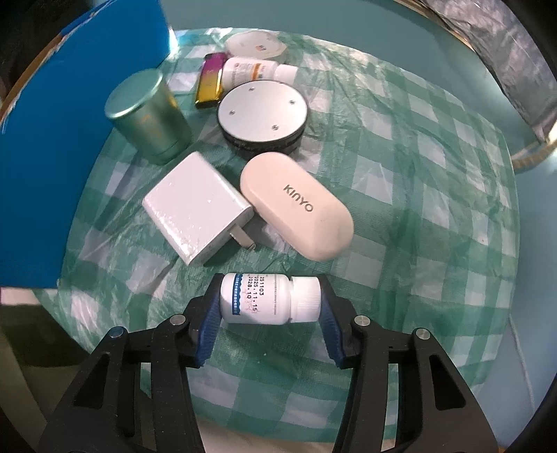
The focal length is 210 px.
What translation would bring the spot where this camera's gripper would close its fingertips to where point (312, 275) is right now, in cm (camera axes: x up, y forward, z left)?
(0.4, 0.9, -2.7)

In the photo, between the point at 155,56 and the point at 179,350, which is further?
the point at 155,56

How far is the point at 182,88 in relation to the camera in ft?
0.565

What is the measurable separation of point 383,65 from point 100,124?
0.319m

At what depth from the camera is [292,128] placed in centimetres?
12.5

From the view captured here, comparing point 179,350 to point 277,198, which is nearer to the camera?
point 179,350

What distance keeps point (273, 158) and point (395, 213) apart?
0.102 metres

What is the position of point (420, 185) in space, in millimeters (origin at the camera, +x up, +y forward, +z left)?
(34, 150, -130)

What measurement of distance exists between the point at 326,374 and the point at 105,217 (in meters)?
0.215

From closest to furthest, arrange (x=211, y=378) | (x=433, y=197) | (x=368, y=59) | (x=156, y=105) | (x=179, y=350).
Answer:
(x=179, y=350) → (x=156, y=105) → (x=211, y=378) → (x=433, y=197) → (x=368, y=59)

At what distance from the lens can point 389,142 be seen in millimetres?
158

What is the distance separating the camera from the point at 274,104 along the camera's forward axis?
0.129 metres

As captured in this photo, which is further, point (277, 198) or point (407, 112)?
point (407, 112)

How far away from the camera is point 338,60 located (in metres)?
0.180

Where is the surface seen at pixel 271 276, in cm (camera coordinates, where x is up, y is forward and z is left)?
(-2.6, 11.0, -0.1)

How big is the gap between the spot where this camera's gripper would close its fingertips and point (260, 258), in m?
0.020

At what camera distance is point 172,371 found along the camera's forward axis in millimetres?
48

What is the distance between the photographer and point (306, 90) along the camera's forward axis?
0.555ft

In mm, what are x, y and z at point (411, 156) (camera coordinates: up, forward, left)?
(61, 156, -127)

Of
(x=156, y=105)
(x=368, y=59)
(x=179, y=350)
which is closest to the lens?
(x=179, y=350)

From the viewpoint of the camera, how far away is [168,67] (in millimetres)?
182

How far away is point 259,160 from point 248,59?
11.3cm

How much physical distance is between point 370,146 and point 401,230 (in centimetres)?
7.3

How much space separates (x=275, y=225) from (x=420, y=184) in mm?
136

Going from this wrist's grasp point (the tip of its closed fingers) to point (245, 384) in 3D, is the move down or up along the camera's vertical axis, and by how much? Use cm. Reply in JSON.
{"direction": "down", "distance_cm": 7.7}

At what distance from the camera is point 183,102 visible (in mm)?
168

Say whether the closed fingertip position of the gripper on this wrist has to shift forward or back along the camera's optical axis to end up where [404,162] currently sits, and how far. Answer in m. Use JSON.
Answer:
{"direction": "forward", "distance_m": 0.025}
